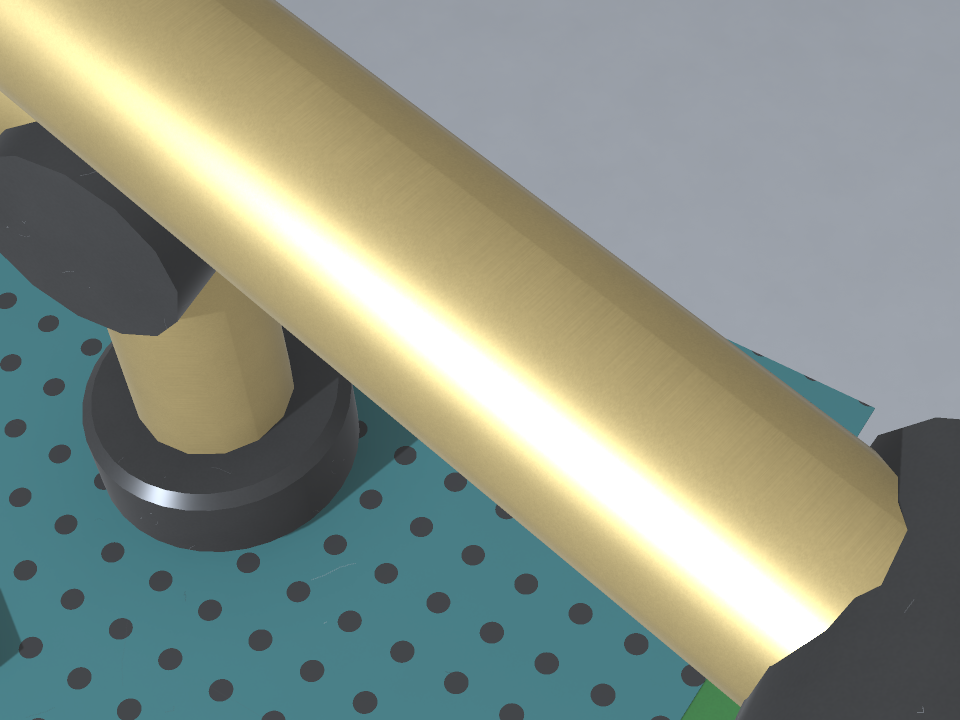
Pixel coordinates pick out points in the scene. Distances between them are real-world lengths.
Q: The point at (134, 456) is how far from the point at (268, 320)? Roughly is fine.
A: roughly 3 in
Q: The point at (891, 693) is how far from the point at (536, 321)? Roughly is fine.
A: roughly 4 in
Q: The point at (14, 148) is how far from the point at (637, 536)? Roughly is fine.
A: roughly 9 in
